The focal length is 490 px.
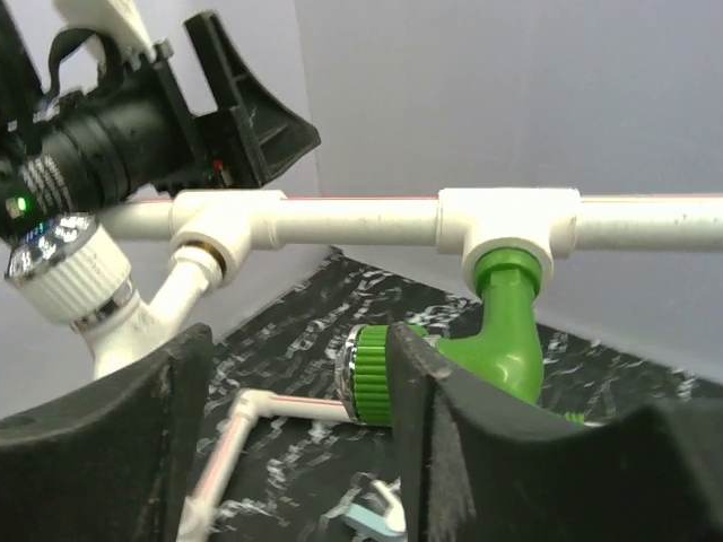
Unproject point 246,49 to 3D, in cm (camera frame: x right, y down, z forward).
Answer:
(-17.7, -34.1, 74.1)

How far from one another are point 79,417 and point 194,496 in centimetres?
51.2

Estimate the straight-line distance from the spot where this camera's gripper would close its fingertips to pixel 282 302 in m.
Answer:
0.726

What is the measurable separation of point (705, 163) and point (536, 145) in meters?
0.189

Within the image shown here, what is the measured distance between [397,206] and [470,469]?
0.640 feet

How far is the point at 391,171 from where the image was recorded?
0.842 meters

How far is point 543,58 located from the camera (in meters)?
0.626

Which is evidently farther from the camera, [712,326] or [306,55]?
[306,55]

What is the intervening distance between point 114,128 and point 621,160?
0.586m

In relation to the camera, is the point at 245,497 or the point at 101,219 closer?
the point at 101,219

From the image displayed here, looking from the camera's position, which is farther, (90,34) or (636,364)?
(636,364)

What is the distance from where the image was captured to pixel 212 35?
0.261 metres

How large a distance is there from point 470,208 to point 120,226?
0.198 meters

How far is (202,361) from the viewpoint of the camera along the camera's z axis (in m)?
0.132

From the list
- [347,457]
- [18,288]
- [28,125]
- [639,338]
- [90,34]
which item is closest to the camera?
[18,288]

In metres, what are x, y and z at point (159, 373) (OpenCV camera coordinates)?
(-0.042, 0.021, 0.098)

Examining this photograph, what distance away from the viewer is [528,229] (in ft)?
0.710

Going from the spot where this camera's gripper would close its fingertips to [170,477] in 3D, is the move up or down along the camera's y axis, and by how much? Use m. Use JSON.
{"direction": "down", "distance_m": 0.026}

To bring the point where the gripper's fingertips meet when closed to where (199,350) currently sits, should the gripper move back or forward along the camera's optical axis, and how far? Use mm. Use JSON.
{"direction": "back", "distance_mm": 20}

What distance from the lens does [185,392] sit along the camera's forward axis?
0.114 metres

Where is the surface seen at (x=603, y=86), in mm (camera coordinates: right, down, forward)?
(286, -219, 603)

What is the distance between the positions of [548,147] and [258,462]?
55.1 centimetres

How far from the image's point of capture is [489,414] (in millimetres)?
80

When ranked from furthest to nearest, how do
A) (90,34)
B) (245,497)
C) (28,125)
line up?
(245,497) > (90,34) > (28,125)

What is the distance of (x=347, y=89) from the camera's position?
0.820 m

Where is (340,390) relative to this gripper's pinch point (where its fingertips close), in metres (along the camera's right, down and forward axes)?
(0.012, 0.024, 0.028)

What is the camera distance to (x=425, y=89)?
0.738m
